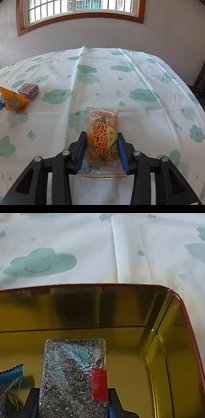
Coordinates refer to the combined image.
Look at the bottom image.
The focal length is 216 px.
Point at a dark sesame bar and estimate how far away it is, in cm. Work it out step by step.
Location: (73, 392)
Opposite edges: (39, 395), (107, 393)
Span in the image = √((107 - 39)² + (395 - 393)²) = 68 px
True span ≈ 3.4 cm
Depth = focal length · true span / span in the image = 216 · 3.4 / 68 = 10.8 cm
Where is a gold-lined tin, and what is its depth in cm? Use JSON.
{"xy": [47, 309], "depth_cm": 13.5}
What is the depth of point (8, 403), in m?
0.118
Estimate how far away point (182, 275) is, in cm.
18.1
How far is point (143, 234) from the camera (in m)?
0.212
